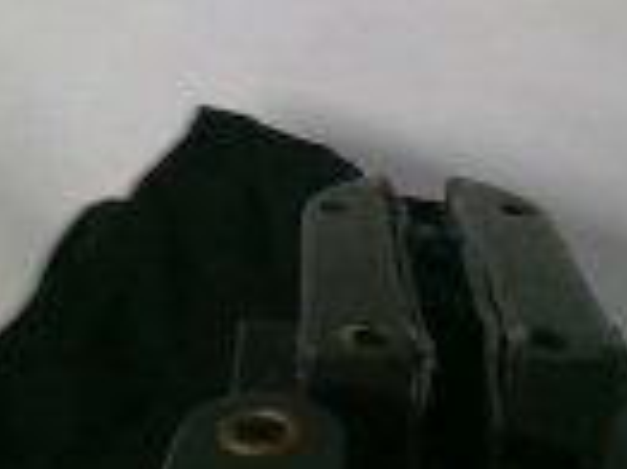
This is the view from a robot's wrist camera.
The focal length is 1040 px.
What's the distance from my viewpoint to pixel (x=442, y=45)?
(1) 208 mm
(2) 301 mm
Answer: 1
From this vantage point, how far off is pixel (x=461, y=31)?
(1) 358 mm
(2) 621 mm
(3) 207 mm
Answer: 3
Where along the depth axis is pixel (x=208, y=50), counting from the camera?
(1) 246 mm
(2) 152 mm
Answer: 1
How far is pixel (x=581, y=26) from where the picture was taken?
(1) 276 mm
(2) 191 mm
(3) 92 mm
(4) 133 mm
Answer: 2
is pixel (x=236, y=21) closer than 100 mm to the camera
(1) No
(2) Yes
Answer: 1
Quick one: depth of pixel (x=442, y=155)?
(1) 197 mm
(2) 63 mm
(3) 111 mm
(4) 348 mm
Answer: 1
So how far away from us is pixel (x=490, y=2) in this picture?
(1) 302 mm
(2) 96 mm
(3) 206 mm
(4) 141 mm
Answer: 3
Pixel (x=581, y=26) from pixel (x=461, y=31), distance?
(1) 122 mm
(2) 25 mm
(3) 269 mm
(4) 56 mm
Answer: 2
